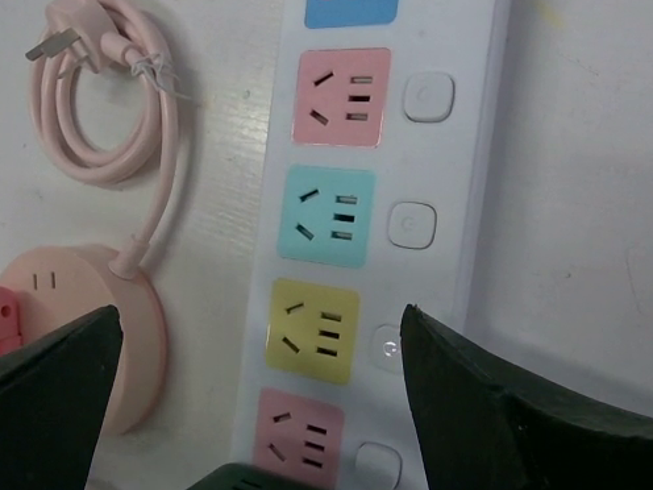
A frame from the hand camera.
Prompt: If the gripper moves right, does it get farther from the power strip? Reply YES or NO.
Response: NO

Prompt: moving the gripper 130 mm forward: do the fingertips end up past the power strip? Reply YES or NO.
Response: YES

